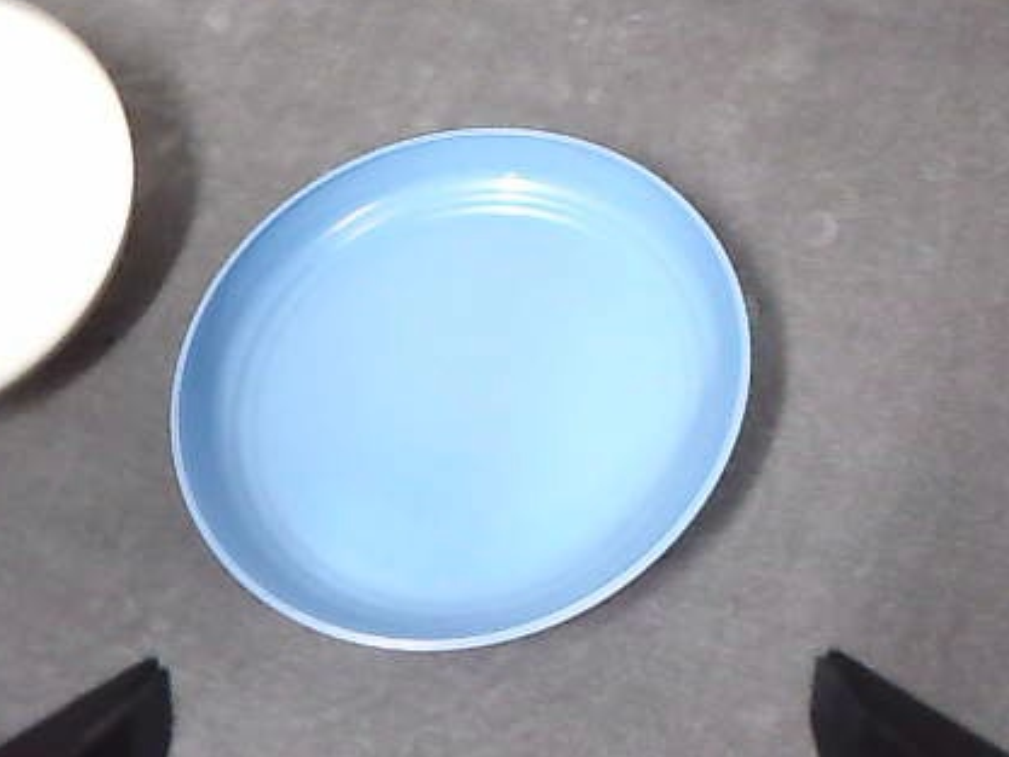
0.1 m of clearance, enough for the blue plate? Answer yes or no.
Answer:
no
Where along the depth axis is the blue plate, counting from the camera in meters? No need to be exact.
Answer:
0.39 m
